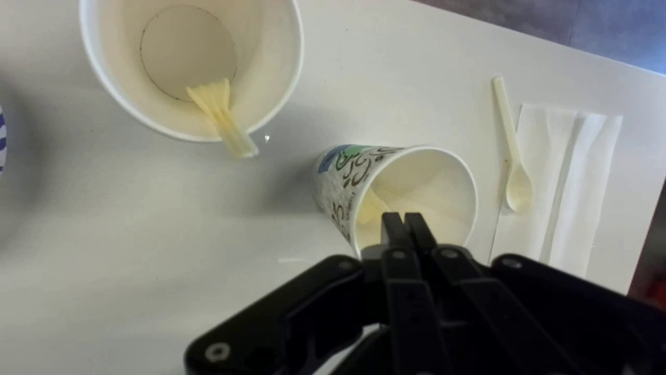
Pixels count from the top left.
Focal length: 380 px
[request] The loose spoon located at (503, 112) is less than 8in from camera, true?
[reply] no
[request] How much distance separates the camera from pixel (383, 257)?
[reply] 12.6cm
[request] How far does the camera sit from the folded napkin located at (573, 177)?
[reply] 43.5cm
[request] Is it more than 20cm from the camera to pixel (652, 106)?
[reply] yes
